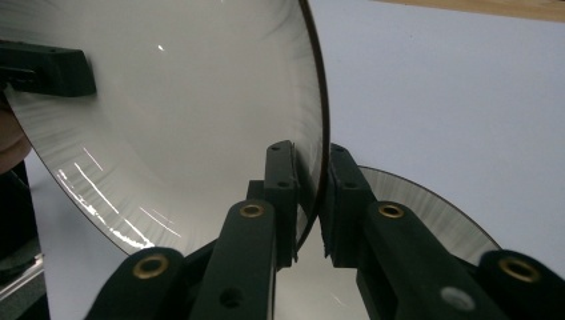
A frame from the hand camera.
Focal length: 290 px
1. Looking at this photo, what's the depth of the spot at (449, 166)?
20.4 centimeters
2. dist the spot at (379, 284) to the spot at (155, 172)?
15.1 centimeters
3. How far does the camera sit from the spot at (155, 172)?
17.7 centimeters
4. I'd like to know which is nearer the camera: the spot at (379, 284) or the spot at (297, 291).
the spot at (379, 284)
